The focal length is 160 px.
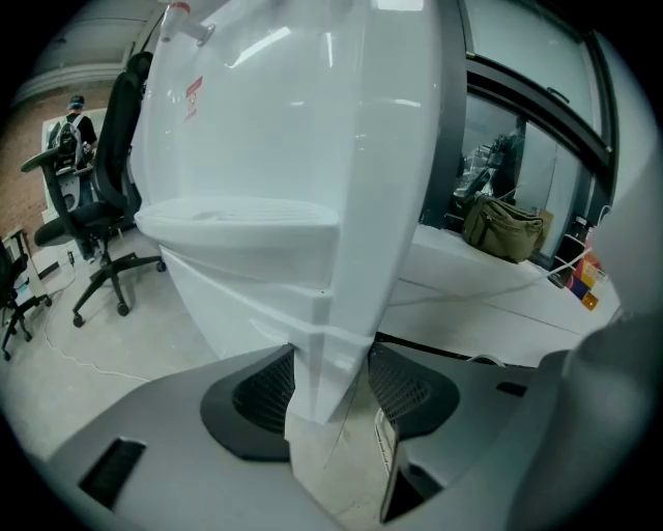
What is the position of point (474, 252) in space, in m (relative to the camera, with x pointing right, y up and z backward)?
(0.383, 0.035, -0.323)

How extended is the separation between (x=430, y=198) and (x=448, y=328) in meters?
0.41

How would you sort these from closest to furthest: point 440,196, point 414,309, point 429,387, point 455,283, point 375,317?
point 429,387
point 375,317
point 455,283
point 414,309
point 440,196

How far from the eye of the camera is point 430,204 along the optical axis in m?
0.45

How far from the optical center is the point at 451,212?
46.1 cm

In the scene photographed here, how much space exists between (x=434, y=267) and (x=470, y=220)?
233 mm

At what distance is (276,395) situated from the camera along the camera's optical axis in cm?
8.1

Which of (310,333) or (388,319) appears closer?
(310,333)

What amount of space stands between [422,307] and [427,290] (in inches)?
2.06

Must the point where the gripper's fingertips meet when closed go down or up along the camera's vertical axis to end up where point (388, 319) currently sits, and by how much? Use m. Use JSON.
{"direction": "down", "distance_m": 0.102}

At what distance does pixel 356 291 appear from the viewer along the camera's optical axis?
8.2 centimetres

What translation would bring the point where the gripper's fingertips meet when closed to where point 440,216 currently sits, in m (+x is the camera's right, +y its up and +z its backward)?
(0.368, 0.221, -0.340)

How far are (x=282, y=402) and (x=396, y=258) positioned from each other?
4.82 inches

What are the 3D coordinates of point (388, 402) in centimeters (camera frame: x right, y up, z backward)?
(4.0, -9.2, -8.1)

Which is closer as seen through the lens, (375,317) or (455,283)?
(375,317)

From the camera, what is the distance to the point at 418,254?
0.32m

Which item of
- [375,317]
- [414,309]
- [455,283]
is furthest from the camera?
[414,309]

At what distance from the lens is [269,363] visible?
0.08 meters

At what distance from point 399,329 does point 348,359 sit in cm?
39.0

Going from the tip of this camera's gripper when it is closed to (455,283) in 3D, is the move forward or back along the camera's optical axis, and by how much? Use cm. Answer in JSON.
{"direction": "forward", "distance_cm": 20.0}

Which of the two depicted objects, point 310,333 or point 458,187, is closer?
point 310,333

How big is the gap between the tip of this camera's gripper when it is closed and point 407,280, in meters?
0.30

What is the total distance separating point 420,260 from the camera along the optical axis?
32.1 centimetres

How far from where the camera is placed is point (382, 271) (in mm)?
73

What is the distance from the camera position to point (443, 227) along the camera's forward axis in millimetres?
479

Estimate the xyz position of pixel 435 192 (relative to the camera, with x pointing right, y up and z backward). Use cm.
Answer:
(35.1, 24.4, -43.1)

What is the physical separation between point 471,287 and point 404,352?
36.6cm
